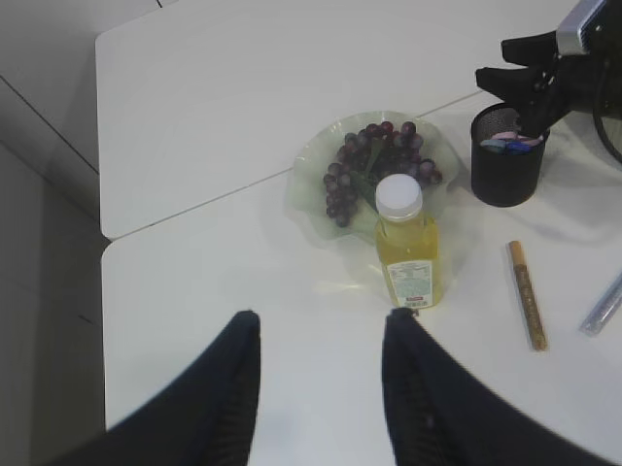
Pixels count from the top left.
Relative to the gripper, how far over to the left or right is the bottle?
Right by 8.3 cm.
fingertips to the bottle, forward component along the approach axis only?
30.2 cm.
